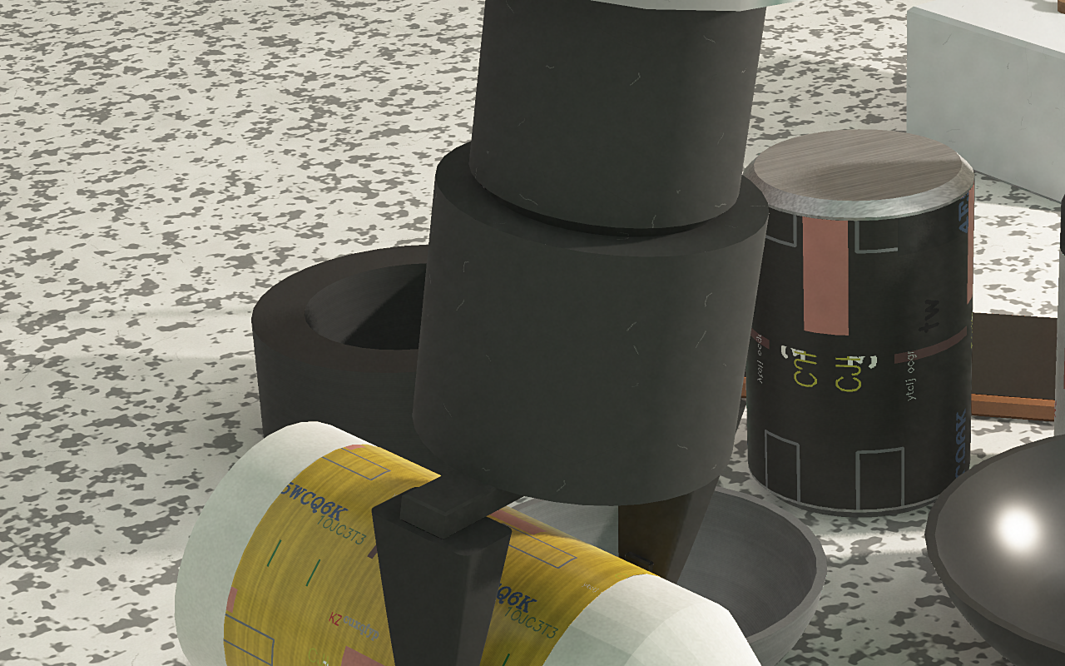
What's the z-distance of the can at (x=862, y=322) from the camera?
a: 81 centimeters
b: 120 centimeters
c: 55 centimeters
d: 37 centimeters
a: 81 centimeters
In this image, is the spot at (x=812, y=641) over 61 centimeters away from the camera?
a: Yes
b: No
a: Yes
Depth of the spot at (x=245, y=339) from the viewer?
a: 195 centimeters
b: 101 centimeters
b: 101 centimeters
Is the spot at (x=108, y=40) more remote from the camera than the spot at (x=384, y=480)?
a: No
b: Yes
b: Yes
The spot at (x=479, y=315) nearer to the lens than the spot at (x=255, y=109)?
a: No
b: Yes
b: Yes
